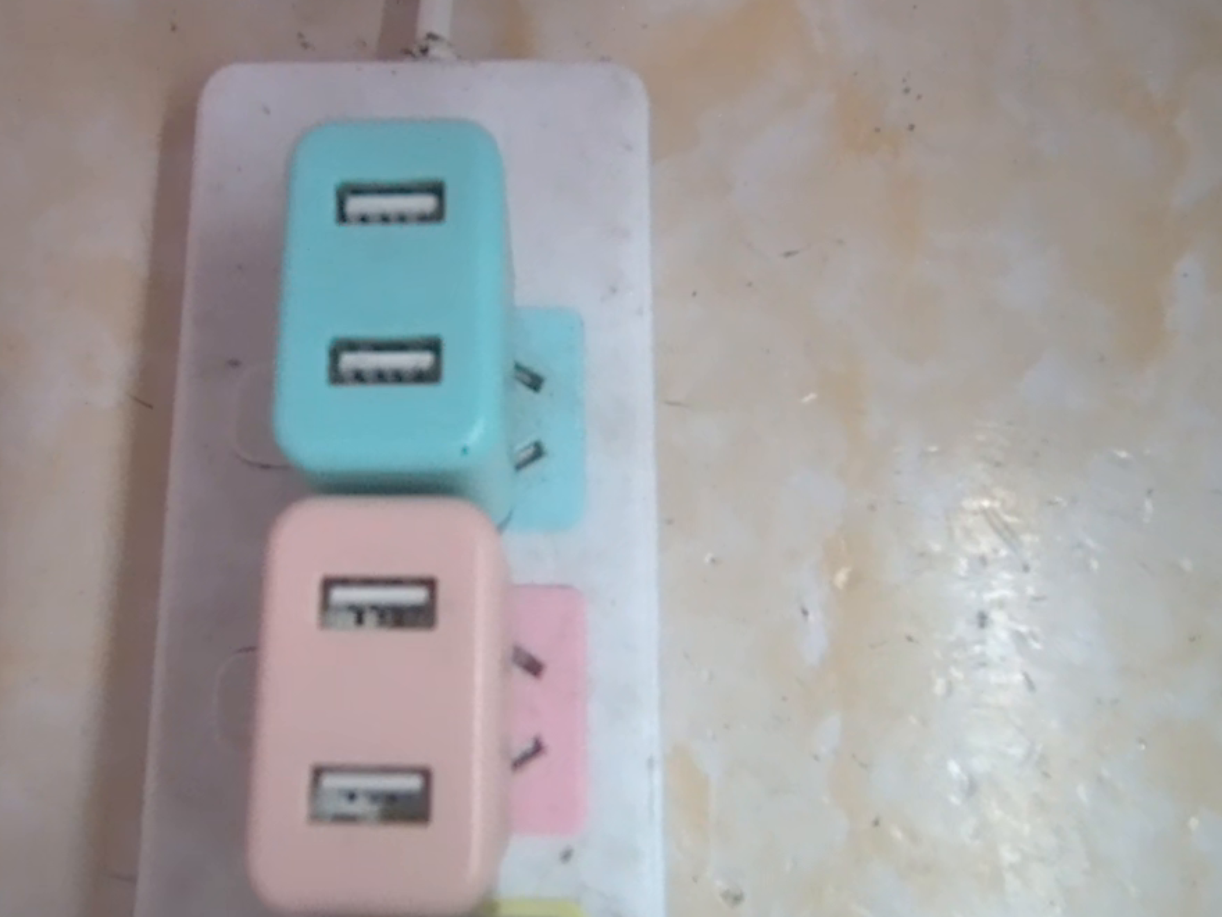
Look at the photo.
If the pink charger at (381, 635) swapped spots with whatever lies at the centre of the frame, would the pink charger at (381, 635) head left or right?
Answer:
Right.
Which of the pink charger at (381, 635) or the teal charger at (400, 282) sits with a smaller gap to the image's upper border?
Answer:
The teal charger.
Scrolling through this picture from its lower end, which of the white power strip or the teal charger at (400, 282) do you come across first?
Answer:
The teal charger.
On a mirror-reversed display of this view, which side of the pink charger at (381, 635) would the white power strip show up on, right or left?
Answer:
Left.
Zoomed in at the top of this image and scrolling down, which of the white power strip or the pink charger at (381, 635) comes into view first?
Answer:
The white power strip.
